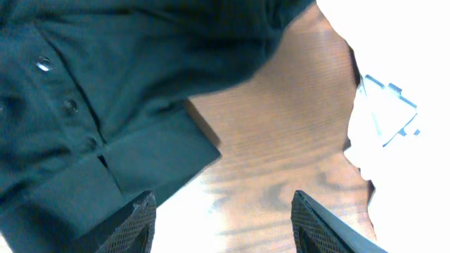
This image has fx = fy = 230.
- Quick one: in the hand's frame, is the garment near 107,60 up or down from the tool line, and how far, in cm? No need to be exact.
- The gripper should go 4 cm up.
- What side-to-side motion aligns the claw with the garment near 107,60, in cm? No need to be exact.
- Looks like 11 cm left.
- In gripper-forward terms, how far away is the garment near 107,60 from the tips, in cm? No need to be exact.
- About 16 cm, forward only.
